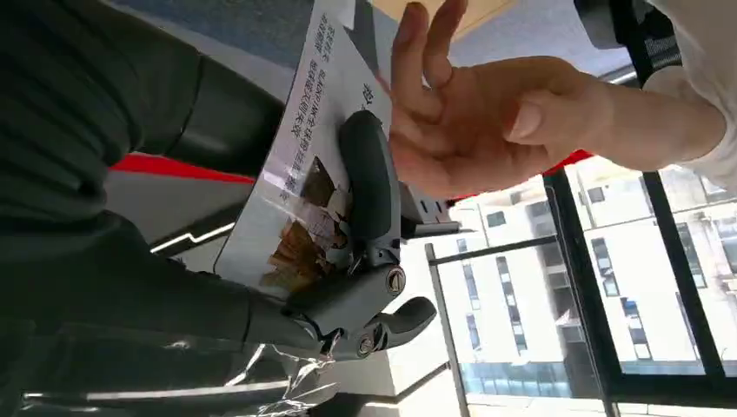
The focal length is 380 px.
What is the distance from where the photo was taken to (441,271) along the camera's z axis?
12.180ft
